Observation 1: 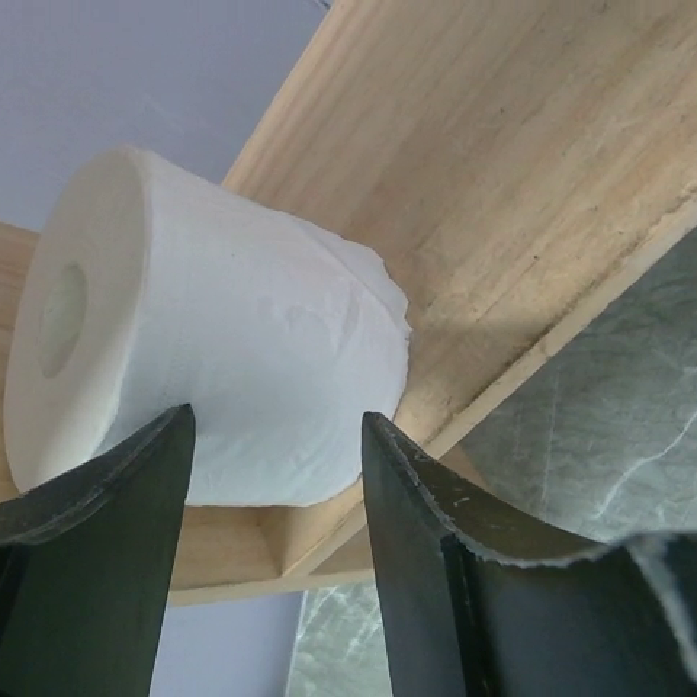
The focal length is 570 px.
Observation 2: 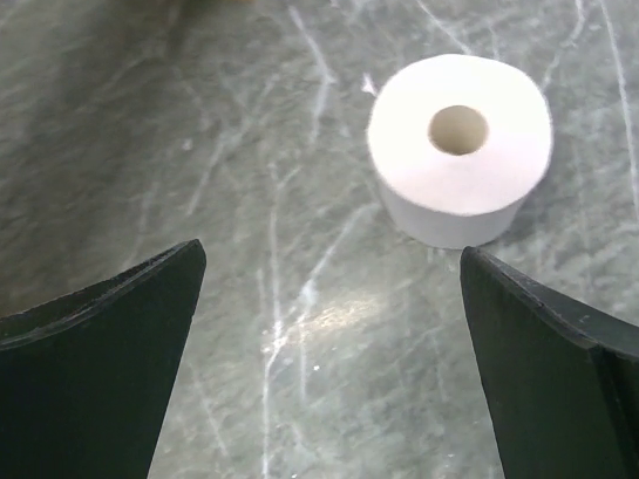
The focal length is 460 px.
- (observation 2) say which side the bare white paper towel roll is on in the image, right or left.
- right
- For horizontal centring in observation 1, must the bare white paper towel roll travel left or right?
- right
